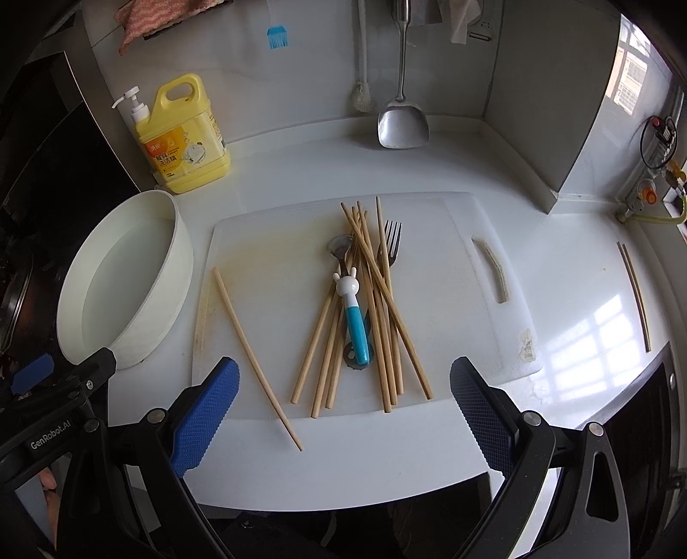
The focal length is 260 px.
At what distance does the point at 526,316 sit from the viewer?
0.258m

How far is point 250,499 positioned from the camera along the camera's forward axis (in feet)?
0.628

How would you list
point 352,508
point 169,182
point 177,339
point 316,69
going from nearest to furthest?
point 352,508 < point 177,339 < point 316,69 < point 169,182

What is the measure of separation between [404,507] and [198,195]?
1.808 ft

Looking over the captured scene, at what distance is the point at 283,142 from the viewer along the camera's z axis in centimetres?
44.7

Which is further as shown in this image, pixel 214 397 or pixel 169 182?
pixel 169 182

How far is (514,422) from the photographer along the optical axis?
6.3cm

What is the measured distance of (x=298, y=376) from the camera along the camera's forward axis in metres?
0.244

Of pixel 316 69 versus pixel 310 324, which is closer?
pixel 310 324

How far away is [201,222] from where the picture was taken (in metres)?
0.370

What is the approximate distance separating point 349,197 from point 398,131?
0.175 meters

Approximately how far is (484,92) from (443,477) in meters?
0.660

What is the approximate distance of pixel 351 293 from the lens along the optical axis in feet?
0.847

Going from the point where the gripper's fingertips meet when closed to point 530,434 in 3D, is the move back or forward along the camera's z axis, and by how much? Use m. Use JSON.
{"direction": "back", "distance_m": 0.073}

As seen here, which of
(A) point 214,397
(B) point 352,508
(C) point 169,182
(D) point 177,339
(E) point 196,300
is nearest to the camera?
(A) point 214,397

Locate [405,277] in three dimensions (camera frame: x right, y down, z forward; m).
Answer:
(0.067, -0.019, 0.287)

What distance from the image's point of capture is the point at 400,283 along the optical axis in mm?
283

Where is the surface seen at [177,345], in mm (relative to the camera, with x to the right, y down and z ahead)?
(-209, 64, 276)

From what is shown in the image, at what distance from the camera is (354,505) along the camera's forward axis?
188mm

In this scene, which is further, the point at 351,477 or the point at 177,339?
the point at 177,339

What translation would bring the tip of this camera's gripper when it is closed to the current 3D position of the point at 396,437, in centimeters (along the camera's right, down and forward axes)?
(4.6, 9.6, 8.7)

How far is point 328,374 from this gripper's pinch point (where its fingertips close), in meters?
0.120

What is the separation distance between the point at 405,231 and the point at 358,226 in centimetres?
6.1

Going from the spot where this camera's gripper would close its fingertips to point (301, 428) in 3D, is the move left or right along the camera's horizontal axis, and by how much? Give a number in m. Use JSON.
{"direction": "left", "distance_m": 0.042}

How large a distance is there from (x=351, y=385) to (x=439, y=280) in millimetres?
148

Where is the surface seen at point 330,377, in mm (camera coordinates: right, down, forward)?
(-14, 78, 239)

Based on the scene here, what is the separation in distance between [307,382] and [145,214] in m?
0.394
